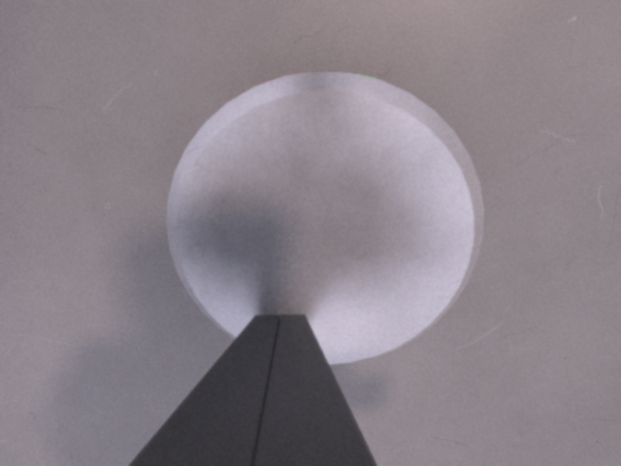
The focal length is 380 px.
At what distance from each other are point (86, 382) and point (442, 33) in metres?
0.191

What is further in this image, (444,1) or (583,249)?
(583,249)

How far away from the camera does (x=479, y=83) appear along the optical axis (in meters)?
0.115

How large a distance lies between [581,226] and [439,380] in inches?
3.19

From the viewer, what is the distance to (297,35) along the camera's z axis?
111 mm

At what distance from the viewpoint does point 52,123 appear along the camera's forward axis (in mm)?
122

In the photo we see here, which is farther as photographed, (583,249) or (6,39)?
(583,249)

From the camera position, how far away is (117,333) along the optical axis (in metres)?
0.154

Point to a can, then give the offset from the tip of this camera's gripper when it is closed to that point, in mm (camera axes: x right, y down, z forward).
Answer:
(327, 213), offset (13, -31, -12)

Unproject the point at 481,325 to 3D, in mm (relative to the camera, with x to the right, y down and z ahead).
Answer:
(68, 37, 149)

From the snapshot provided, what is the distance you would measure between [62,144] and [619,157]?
182 mm

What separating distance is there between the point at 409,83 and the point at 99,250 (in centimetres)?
12.3

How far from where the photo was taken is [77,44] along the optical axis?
11.3 cm

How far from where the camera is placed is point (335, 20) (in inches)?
4.29

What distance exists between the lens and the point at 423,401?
16.5 cm

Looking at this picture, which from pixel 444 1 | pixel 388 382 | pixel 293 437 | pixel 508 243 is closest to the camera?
pixel 293 437

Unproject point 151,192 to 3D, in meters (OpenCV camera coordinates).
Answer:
(-0.055, -0.014, 0.130)

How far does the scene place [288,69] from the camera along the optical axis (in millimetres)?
114
